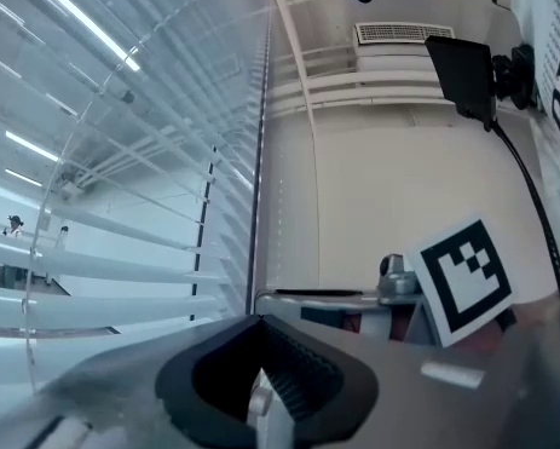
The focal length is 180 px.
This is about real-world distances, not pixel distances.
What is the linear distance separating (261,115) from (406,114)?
2.357 m

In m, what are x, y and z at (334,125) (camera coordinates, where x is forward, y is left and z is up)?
(1.874, -0.629, 1.091)

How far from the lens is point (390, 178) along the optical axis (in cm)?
156.5

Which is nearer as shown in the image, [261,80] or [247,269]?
[247,269]

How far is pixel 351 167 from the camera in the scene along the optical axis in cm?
168.5

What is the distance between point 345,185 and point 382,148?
1.939 feet

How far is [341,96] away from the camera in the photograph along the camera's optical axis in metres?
1.509

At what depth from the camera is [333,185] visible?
5.463 ft

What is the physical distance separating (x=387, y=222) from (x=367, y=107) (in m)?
1.385

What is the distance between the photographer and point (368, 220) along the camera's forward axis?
1.504 metres

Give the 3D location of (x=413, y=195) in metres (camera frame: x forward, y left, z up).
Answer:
(1.471, -1.187, 0.245)

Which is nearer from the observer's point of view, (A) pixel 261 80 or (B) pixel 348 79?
(A) pixel 261 80

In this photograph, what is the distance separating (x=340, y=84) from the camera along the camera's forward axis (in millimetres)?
1381

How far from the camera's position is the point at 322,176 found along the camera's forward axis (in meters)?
1.719

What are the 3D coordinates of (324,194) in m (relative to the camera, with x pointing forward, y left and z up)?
(1.657, -0.411, 0.273)

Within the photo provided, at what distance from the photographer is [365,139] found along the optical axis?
173.6 centimetres

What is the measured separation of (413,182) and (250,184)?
184.2 cm

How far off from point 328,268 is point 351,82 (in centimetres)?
163.0

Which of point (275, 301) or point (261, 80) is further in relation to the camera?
point (261, 80)

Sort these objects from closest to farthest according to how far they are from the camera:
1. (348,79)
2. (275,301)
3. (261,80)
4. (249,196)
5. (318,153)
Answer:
(275,301) → (249,196) → (261,80) → (348,79) → (318,153)

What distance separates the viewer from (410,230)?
1398 millimetres

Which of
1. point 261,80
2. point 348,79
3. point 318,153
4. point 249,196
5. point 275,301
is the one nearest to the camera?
point 275,301

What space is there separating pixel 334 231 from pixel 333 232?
0.047 ft
